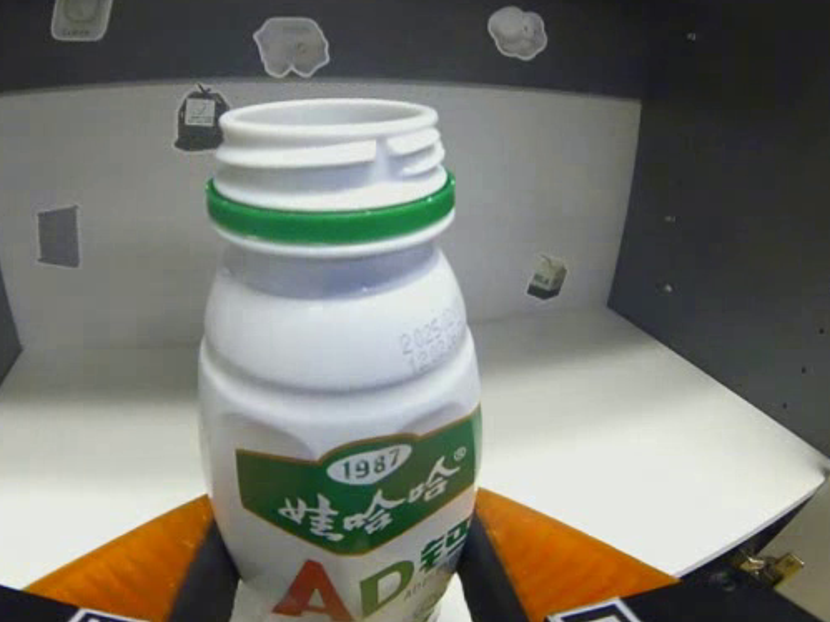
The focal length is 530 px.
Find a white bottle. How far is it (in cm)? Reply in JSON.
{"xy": [338, 348], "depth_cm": 6.7}
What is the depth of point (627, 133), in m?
0.382
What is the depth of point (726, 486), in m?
0.202
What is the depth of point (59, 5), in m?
0.267
